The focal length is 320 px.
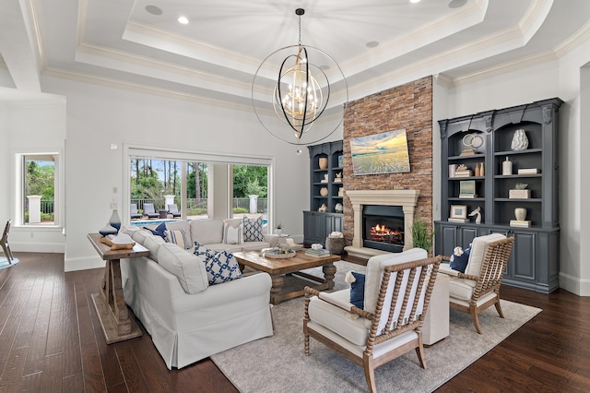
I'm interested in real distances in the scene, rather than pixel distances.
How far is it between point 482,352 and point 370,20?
4.46 meters

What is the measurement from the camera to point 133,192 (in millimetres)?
6629

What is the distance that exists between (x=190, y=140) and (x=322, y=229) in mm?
3864

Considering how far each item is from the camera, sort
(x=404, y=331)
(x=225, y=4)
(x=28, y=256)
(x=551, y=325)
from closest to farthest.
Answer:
(x=404, y=331) < (x=551, y=325) < (x=225, y=4) < (x=28, y=256)

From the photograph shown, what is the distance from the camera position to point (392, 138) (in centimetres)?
623

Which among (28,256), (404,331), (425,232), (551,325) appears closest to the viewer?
(404,331)

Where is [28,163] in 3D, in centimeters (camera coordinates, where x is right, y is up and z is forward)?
(-646, 79, 779)

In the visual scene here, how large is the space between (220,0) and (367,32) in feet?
7.61

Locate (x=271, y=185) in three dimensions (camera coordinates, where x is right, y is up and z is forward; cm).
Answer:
(-62, 28, 844)

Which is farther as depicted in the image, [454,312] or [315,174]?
[315,174]

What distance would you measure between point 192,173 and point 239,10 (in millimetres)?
3940

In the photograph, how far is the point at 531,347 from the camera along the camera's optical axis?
2.97 meters

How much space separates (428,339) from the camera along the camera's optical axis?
2.92 meters

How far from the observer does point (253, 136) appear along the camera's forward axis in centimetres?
799

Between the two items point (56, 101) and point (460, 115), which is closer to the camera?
point (460, 115)

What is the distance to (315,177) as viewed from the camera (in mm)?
9000

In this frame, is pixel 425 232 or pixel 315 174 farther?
pixel 315 174

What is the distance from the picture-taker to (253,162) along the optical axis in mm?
8047

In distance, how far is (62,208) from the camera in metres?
7.55

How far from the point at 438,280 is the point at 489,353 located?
73 centimetres

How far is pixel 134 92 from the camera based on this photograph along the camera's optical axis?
6289 millimetres

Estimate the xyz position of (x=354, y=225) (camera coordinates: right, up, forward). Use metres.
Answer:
(1.34, -0.65, 7.25)

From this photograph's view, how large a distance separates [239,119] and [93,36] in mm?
3370
